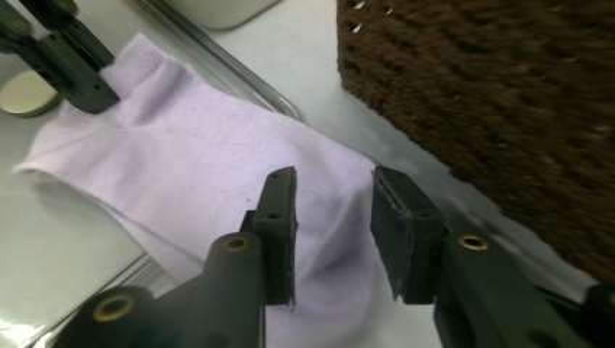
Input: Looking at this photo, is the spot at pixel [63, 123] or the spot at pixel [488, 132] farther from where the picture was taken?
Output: The spot at pixel [63, 123]
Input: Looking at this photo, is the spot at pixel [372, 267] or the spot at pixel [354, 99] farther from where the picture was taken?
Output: The spot at pixel [354, 99]
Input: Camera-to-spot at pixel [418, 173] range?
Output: 6.1 inches
